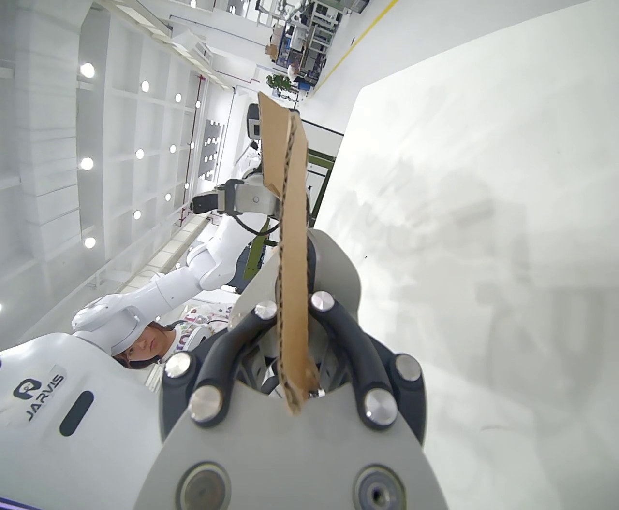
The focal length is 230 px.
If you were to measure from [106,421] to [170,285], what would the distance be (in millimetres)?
295

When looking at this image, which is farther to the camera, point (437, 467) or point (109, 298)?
point (109, 298)

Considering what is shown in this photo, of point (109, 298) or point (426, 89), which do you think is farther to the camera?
point (109, 298)

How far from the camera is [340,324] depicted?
0.076m

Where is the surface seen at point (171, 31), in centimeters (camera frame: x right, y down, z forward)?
(-225.8, -353.0, 360.5)

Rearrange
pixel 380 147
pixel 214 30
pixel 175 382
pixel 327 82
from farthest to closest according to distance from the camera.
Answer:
pixel 214 30 > pixel 327 82 > pixel 380 147 > pixel 175 382

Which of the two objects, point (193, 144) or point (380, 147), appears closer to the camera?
point (380, 147)

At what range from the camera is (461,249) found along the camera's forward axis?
0.213 m

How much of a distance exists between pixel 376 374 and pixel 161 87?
6.126 metres

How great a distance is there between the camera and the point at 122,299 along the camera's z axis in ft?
1.730

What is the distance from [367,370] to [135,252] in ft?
21.411

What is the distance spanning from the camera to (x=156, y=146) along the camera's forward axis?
4964 millimetres

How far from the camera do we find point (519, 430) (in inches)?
5.17

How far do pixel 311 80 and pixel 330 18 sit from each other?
0.820m

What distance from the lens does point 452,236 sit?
22.7cm

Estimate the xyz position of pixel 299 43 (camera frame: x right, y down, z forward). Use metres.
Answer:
(-0.094, -2.881, 3.236)

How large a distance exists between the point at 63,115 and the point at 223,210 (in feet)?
16.015

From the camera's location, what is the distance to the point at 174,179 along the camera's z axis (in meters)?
5.828

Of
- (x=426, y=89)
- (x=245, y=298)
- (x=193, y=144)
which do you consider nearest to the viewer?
(x=245, y=298)

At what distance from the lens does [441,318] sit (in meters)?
0.219

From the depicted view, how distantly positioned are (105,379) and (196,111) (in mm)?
6484

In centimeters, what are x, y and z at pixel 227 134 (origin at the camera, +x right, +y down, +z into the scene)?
(-188.3, -253.0, 543.0)

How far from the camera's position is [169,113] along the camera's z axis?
4946 millimetres
